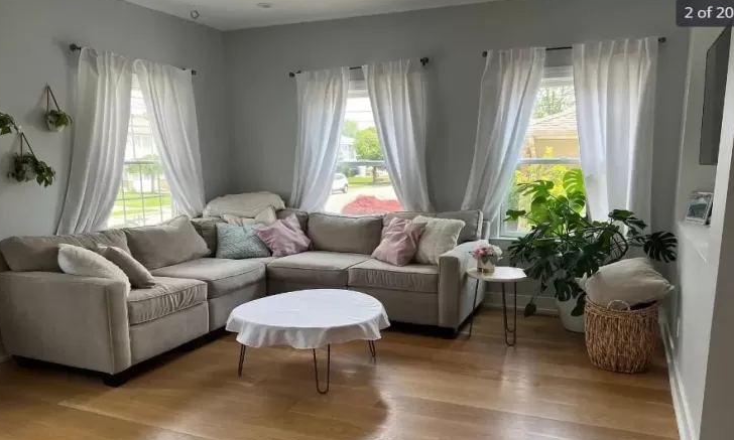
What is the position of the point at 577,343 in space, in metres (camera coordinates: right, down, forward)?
(1.47, 0.86, 3.64)

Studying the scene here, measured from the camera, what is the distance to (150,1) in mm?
4250

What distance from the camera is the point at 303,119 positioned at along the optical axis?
5.00 meters

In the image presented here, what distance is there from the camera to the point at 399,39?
15.2 feet

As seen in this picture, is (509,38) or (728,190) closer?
(728,190)

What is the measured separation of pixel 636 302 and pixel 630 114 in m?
1.57

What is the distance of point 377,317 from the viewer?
2993 millimetres

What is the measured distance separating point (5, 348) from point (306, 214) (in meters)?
2.52

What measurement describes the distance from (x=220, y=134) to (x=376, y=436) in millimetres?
3783

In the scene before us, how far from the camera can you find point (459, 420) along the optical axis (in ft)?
8.47

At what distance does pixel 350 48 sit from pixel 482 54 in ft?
4.05

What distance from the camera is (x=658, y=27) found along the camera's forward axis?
3.84 meters

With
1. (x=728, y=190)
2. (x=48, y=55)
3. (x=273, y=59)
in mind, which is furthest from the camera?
(x=273, y=59)

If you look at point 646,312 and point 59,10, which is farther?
point 59,10

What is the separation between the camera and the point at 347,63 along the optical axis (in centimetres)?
485

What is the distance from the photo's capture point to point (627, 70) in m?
3.87

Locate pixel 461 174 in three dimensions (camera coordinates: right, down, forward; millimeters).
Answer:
(826, -398, 4573)

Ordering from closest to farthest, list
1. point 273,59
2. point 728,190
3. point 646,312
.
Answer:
point 728,190
point 646,312
point 273,59

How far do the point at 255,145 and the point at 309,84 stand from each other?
34.9 inches

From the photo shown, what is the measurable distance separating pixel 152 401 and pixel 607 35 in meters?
4.01

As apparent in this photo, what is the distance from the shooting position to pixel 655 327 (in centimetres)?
310

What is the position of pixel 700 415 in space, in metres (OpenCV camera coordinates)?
(1.30, 0.76, 2.04)
